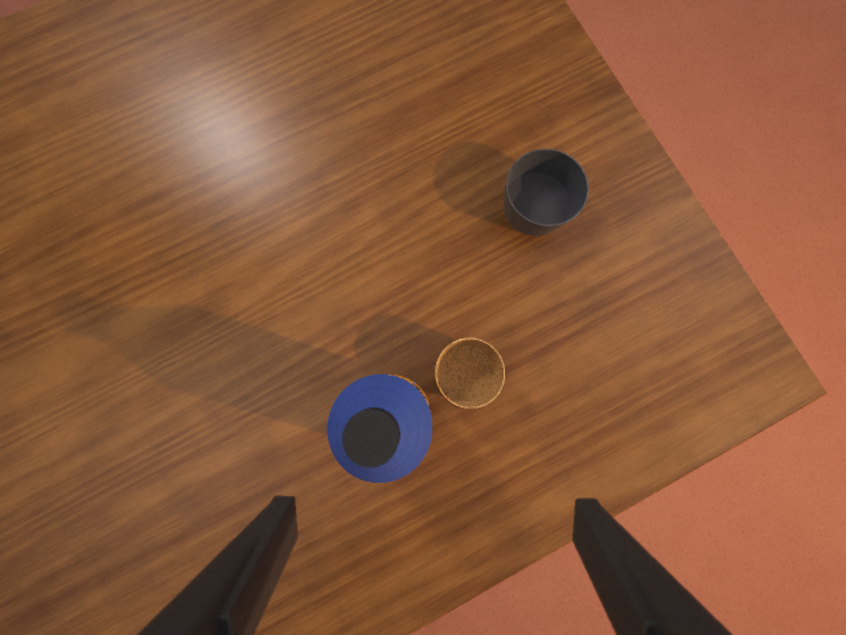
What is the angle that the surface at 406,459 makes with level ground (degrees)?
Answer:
54
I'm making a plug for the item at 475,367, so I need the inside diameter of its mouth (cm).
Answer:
5.4
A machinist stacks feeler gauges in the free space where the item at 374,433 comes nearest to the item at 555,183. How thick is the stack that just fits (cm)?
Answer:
17.0
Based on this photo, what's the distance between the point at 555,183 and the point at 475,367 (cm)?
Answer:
19.4
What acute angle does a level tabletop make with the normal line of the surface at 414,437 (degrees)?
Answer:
36
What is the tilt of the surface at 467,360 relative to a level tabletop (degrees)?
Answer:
0
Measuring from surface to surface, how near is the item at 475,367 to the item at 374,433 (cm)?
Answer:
1.3
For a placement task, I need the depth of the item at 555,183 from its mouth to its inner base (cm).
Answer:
3.1
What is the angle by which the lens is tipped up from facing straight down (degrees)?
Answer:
9
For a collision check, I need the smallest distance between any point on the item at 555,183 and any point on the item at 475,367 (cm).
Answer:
11.2
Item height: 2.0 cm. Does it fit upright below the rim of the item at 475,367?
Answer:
Yes
